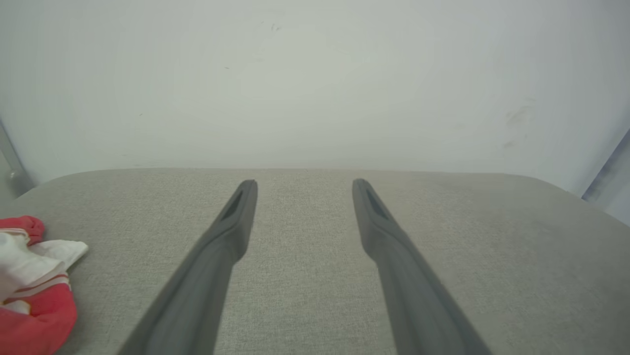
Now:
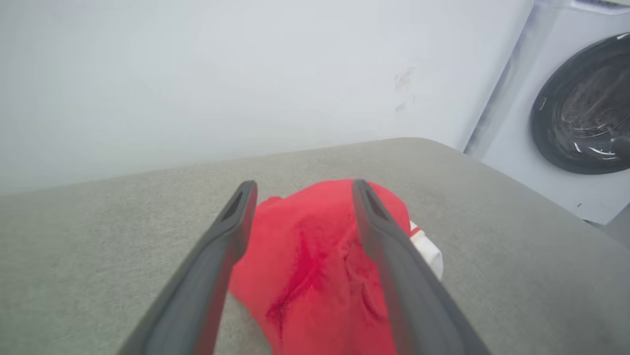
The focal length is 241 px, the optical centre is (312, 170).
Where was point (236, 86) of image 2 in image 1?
[360, 112]
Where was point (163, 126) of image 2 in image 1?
[299, 138]
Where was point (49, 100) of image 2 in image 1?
[232, 110]
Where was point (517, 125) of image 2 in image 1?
out of view
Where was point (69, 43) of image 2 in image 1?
[255, 73]
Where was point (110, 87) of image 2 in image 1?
[272, 106]
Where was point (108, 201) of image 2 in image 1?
[278, 185]
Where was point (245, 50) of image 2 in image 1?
[373, 84]
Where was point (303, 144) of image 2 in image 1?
[405, 168]
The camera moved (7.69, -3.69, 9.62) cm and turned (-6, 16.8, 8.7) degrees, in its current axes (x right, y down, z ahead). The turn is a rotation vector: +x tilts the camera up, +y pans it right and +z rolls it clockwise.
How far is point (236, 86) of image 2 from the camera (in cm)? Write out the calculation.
Match in image 1: (360, 112)
Lens distortion: small
Corrected for the turn = (360, 112) rotated by (6, -16.8, -8.7) degrees = (278, 84)
Parallax in x = 278 - 236 = 42 px
Pixels from centre = 278 - 312 = -34 px
Depth = (focal length * move right - pixels from centre * move ahead) / parallax = (241 * 7.69 - (-34) * 9.62) / 42 = (1853.29 - (-327.08)) / 42 = 2180.37 / 42 = 51.9 cm
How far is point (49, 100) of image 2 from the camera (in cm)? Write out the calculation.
Match in image 1: (232, 110)
Lens distortion: too large to triangulate
Estimated depth ≈ 39.2 cm
